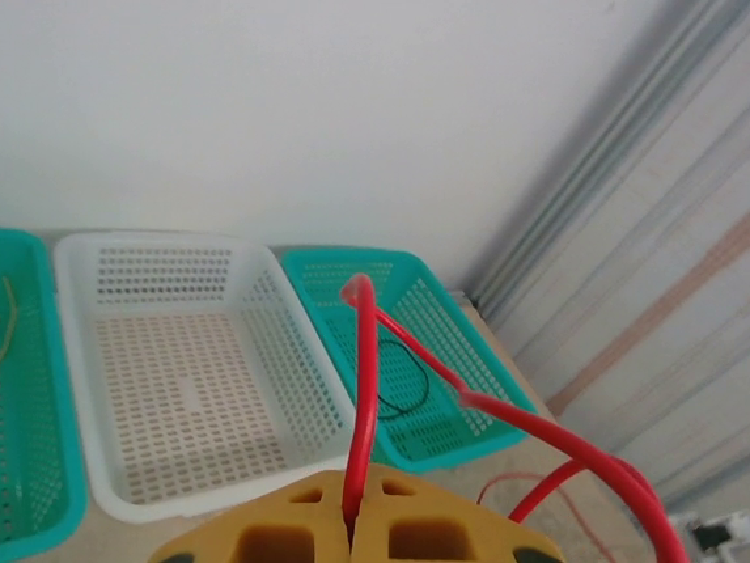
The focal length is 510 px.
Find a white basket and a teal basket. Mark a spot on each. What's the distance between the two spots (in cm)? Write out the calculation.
White basket: pixel (214, 403), depth ≈ 60.9 cm
Teal basket: pixel (7, 475), depth ≈ 46.5 cm
Difference across the image ≈ 16.0 cm
Depth difference = 60.9 - 46.5 = 14.4 cm
Straight-line distance = sqrt(difference across the image^2 + depth difference^2) = sqrt(16.0^2 + 14.4^2) = 21.5 cm
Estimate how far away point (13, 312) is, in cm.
55.7
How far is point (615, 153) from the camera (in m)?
0.839
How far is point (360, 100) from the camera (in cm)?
67.3
